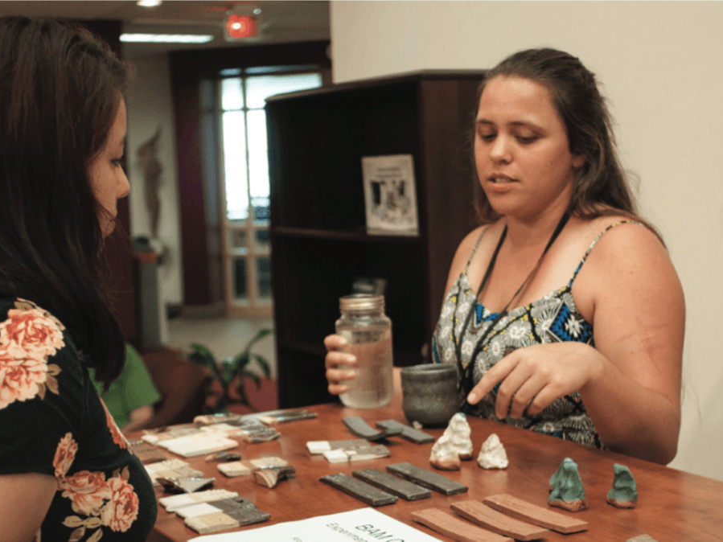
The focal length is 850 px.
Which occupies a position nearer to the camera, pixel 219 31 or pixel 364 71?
pixel 364 71

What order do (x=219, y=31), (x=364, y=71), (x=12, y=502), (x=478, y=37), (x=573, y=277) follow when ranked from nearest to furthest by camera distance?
(x=12, y=502)
(x=573, y=277)
(x=478, y=37)
(x=364, y=71)
(x=219, y=31)

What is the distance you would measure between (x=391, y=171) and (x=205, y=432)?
1432mm

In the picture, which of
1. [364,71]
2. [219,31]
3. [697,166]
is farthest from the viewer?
[219,31]

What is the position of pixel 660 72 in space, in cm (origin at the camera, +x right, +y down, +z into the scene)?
(81, -54, 232)

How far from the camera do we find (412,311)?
292 centimetres

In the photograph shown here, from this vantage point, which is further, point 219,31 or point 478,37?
point 219,31

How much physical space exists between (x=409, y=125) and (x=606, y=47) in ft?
2.33

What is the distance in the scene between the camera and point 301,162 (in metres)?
2.98

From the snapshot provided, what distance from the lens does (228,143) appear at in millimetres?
10408

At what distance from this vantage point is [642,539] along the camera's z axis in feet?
3.04

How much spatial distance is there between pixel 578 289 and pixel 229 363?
3.57m

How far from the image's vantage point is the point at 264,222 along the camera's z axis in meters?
10.5

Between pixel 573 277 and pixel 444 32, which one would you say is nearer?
pixel 573 277

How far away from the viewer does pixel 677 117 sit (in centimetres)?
229

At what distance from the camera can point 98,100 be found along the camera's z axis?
905 mm

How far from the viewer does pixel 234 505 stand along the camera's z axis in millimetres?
1095

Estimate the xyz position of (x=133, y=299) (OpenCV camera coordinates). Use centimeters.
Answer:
(-211, 26, 773)

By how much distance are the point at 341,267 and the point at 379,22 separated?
0.98m

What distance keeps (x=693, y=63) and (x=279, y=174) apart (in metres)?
1.37

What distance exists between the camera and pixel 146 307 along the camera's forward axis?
8333 mm

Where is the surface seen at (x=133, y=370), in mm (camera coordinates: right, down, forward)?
(-942, 410, 3456)

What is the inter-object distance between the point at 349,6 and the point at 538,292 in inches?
86.1
